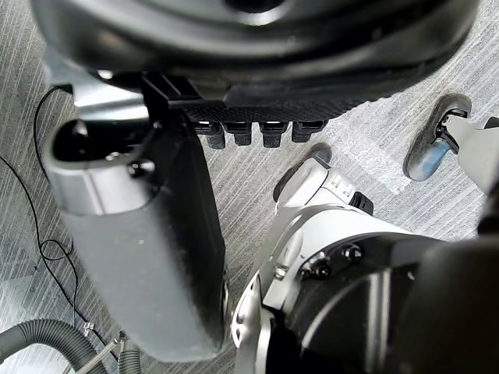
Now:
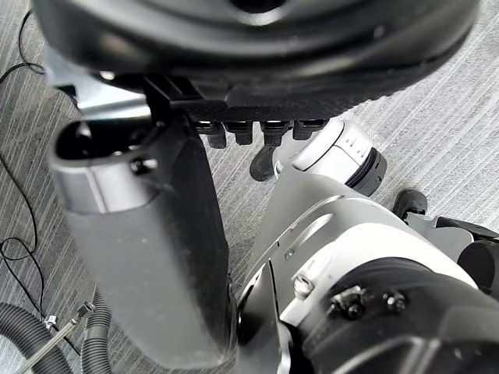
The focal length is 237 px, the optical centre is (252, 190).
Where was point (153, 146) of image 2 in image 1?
on the gripper
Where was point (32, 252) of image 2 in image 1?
[68, 253]
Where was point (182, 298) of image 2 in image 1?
moved
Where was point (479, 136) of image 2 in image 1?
out of view
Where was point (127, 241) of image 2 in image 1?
moved
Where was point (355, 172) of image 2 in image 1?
hidden
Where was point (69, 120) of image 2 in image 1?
hidden
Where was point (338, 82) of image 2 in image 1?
on the gripper
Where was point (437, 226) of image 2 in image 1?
hidden
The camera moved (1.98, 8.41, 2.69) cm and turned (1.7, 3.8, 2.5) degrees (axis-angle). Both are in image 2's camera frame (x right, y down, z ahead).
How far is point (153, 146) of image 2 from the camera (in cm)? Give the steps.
Same point in image 1: it moves with the camera, so can't triangulate
Depth ≈ 4.7 cm
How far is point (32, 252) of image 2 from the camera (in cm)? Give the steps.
Same point in image 1: (68, 253)
Lens distortion: small
Corrected for the turn = (68, 253) rotated by (-1.7, -3.8, -2.5) degrees = (43, 273)
Disparity in y = 273 - 252 = 21 px
Pixels from centre = 273 - 190 = 83 px
Depth = (focal length × move down - pixels from centre × move ahead) / disparity = (237 × 8.41 - 83 × 2.69) / 21 = (1993.17 - 223.27) / 21 = 1769.9 / 21 = 84.3 cm
